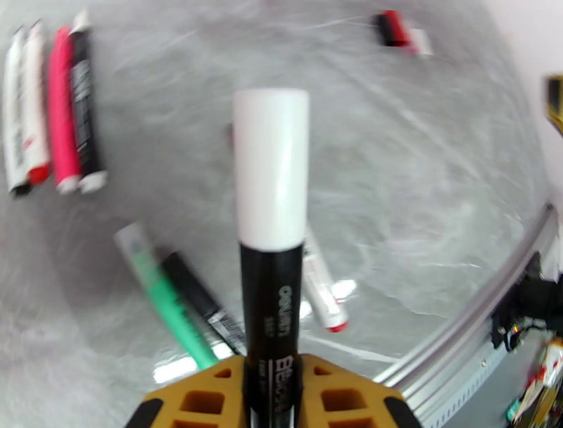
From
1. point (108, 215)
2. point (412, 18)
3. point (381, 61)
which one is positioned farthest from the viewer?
point (412, 18)

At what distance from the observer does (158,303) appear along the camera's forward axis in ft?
0.496

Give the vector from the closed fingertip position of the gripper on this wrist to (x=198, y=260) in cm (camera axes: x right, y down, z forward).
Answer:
(-4.8, -2.6, 8.1)

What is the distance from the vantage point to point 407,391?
0.777ft

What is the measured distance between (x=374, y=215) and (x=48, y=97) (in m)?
0.249

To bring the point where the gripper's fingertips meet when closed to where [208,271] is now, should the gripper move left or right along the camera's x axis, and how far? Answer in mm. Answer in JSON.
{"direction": "left", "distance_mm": 43}

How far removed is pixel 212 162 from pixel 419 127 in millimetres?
183

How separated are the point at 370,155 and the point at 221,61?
0.420 feet

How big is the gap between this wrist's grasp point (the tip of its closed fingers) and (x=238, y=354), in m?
0.086

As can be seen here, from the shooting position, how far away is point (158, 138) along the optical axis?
162 millimetres

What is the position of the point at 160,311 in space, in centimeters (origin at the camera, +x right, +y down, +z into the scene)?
(-6.5, 5.0, 15.2)

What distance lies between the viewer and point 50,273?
0.454ft

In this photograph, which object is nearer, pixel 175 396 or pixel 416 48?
pixel 175 396

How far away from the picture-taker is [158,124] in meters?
0.162

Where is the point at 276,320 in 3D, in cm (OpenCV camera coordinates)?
(0.0, 2.2, 6.6)

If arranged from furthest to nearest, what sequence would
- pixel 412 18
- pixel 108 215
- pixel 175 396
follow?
1. pixel 412 18
2. pixel 108 215
3. pixel 175 396

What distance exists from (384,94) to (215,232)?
0.575 ft

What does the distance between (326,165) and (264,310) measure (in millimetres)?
152

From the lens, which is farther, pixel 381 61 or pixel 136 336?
pixel 381 61

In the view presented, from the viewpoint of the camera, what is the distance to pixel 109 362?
15.1cm

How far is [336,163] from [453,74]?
0.215 metres

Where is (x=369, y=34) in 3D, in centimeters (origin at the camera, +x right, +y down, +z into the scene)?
(8.4, -17.0, 21.5)

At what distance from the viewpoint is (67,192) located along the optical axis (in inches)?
5.62

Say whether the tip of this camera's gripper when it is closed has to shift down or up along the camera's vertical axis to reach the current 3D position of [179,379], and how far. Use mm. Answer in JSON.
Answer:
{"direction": "down", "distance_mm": 54}

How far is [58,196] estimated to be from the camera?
141 millimetres

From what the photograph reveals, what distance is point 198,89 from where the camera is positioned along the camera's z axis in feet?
0.554

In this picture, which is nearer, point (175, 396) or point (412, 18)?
point (175, 396)
